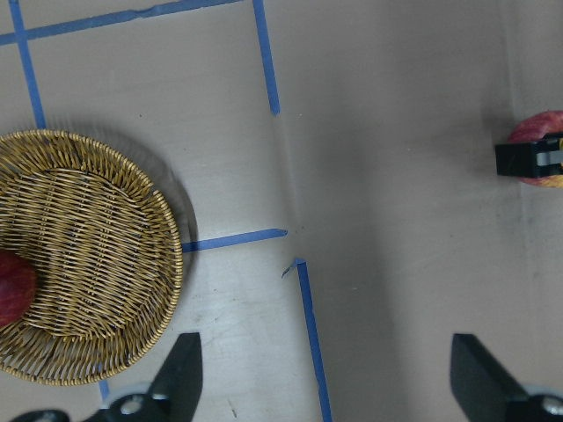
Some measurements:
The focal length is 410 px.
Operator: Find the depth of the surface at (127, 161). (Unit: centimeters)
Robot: ~37.9 cm
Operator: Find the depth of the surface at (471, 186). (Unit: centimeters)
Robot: ~42.3 cm
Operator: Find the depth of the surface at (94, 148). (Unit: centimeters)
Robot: ~37.9 cm
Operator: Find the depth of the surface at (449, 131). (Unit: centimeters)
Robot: ~41.6 cm
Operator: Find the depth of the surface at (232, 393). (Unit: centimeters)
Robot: ~44.9 cm
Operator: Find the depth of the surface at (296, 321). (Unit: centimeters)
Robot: ~43.9 cm
